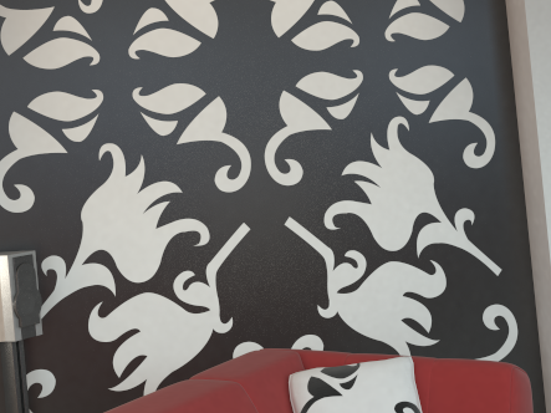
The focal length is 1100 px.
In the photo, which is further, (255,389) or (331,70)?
(331,70)

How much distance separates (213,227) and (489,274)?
4.11ft

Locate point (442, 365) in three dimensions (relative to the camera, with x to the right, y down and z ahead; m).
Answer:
(0.53, 0.50, 3.51)

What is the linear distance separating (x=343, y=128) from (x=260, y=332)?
935 mm

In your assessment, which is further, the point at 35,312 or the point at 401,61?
the point at 401,61

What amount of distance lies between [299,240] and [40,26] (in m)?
1.39

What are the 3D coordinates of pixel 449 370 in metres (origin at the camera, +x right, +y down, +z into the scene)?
(0.55, 0.51, 3.49)

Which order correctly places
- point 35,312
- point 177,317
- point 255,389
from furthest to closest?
point 177,317 → point 35,312 → point 255,389

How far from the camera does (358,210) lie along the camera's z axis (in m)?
4.77

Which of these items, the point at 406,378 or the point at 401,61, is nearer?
the point at 406,378

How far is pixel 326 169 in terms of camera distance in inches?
186

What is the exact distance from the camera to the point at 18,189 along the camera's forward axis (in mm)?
4492

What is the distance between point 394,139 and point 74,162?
1367 millimetres

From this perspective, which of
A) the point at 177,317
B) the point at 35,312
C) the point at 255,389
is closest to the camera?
the point at 255,389

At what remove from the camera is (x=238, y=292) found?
15.4 feet

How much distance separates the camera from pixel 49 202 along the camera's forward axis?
14.8ft

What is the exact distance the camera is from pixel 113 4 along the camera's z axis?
14.9 feet

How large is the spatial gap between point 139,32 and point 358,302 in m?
1.48

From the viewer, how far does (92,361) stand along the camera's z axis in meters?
4.57

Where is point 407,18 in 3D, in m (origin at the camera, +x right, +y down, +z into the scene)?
(0.58, -0.83, 4.79)

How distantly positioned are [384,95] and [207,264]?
1.06m

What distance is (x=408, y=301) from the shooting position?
15.8 feet

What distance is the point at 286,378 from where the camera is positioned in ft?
11.7
